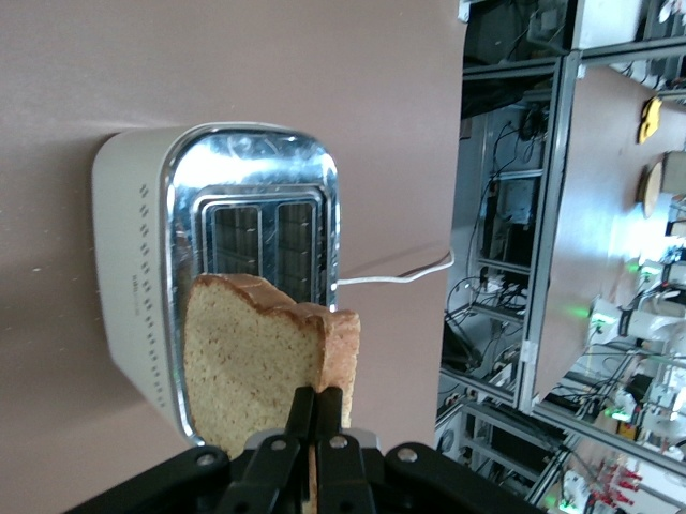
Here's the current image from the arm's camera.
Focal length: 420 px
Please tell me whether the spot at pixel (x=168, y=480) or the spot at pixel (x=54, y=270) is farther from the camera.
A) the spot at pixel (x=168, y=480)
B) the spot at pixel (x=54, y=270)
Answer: B) the spot at pixel (x=54, y=270)
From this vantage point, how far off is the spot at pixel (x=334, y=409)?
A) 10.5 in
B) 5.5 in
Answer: B) 5.5 in
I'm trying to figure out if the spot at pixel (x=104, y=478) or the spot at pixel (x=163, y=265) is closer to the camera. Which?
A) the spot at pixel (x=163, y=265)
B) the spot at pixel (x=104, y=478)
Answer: A) the spot at pixel (x=163, y=265)
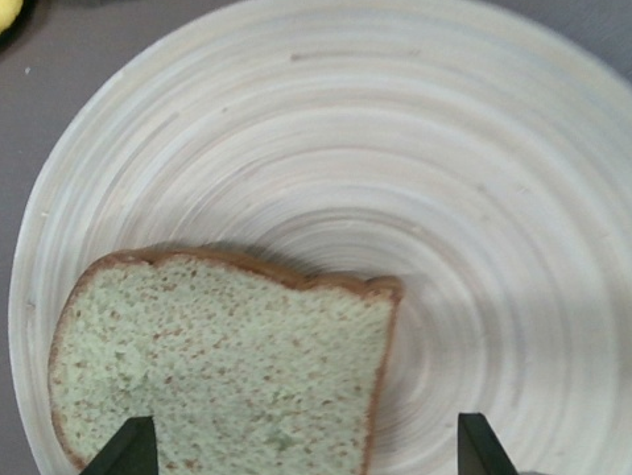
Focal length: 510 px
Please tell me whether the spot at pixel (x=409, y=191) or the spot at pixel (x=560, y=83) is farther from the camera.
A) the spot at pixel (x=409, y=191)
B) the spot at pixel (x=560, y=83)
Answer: A) the spot at pixel (x=409, y=191)
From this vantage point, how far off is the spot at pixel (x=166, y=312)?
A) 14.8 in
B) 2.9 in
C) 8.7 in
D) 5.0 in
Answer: C) 8.7 in
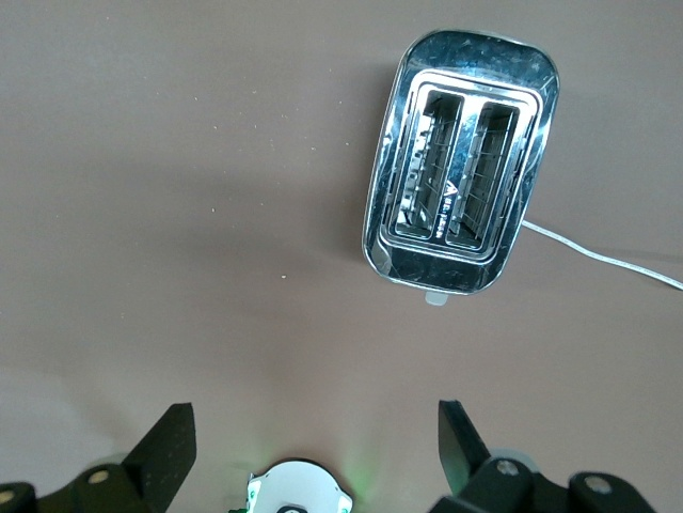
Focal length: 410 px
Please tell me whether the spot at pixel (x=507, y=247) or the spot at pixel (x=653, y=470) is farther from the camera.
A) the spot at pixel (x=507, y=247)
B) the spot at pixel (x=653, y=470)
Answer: B) the spot at pixel (x=653, y=470)
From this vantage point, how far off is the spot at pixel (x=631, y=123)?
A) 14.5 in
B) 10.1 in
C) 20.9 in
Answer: C) 20.9 in
